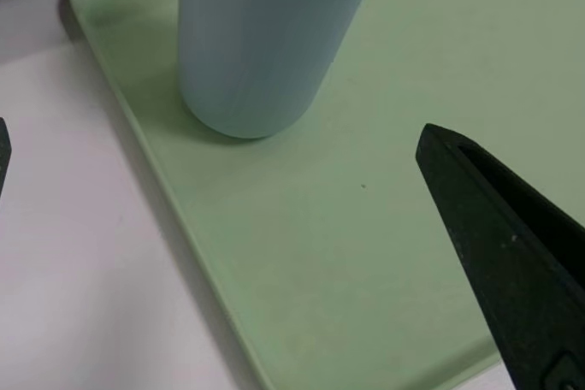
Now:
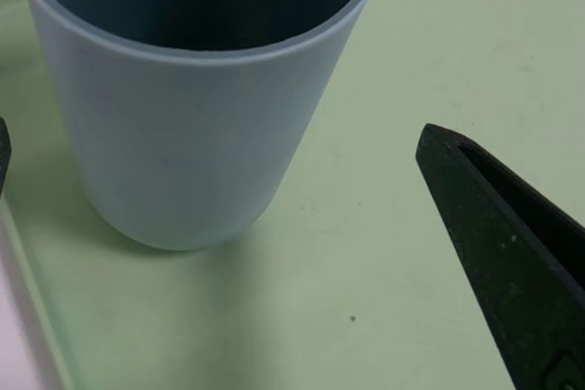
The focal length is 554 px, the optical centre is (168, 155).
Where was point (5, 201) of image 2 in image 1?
[124, 107]
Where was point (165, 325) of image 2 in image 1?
[238, 188]
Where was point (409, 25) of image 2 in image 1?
out of view
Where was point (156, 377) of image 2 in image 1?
[234, 219]
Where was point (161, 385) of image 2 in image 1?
[237, 224]
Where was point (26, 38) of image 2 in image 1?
out of view
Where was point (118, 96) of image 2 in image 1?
[241, 15]
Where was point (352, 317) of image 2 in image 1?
[364, 187]
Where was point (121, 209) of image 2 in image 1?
[213, 105]
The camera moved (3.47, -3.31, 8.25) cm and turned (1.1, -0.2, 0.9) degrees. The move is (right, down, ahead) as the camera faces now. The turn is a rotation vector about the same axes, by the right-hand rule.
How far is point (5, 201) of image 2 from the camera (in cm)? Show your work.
In image 1: (124, 107)
Lens distortion: small
Without the rotation = (124, 107) rotated by (-1.1, 0.2, -0.9) degrees = (125, 118)
Disparity in x = 125 - 5 = 120 px
Pixels from centre = 125 - 168 = -43 px
Depth = (focal length * move right - pixels from centre * move ahead) / disparity = (554 * 3.47 - (-43) * 8.25) / 120 = (1922.38 - (-354.75)) / 120 = 2277.13 / 120 = 19.0 cm
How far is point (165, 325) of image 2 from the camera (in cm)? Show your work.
In image 1: (238, 188)
Lens distortion: small
Without the rotation = (238, 188) rotated by (-1.1, 0.2, -0.9) degrees = (241, 198)
Disparity in y = 198 - 325 = -127 px
Pixels from centre = 198 - 155 = 43 px
Depth = (focal length * move down - pixels from centre * move ahead) / disparity = (554 * (-3.31) - 43 * 8.25) / (-127) = (-1833.74 - 354.75) / (-127) = -2188.49 / (-127) = 17.2 cm
